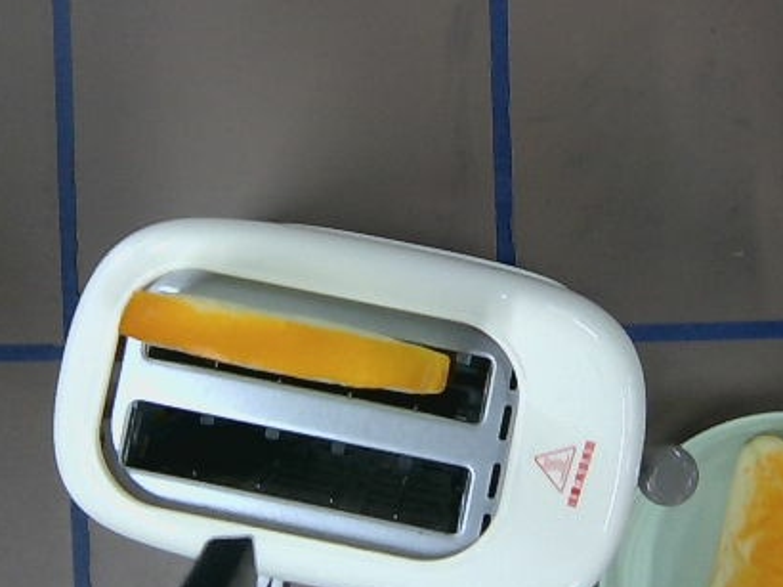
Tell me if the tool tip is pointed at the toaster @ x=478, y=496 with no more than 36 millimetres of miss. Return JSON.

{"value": false}

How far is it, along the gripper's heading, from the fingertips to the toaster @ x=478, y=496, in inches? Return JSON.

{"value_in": 6.5}

